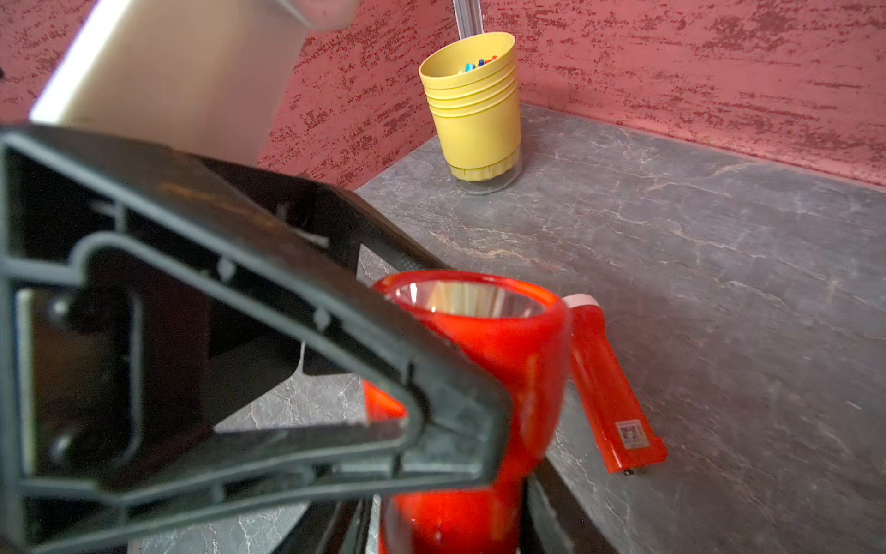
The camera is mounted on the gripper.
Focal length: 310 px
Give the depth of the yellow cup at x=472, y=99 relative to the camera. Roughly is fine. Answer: The yellow cup at x=472, y=99 sits about 0.35m away.
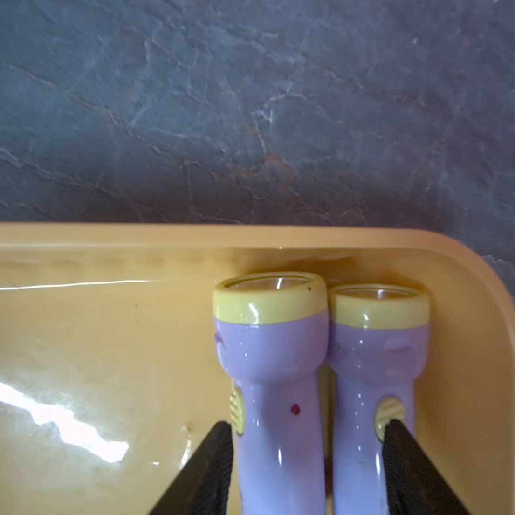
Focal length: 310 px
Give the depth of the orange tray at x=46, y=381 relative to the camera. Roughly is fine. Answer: The orange tray at x=46, y=381 sits about 0.13m away.
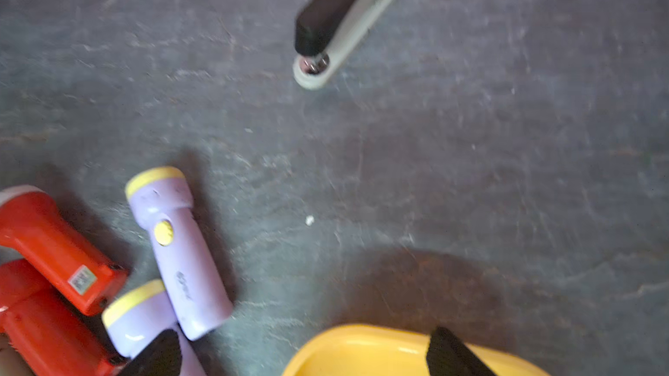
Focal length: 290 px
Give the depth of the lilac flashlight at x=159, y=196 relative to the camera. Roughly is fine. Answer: The lilac flashlight at x=159, y=196 sits about 0.22m away.
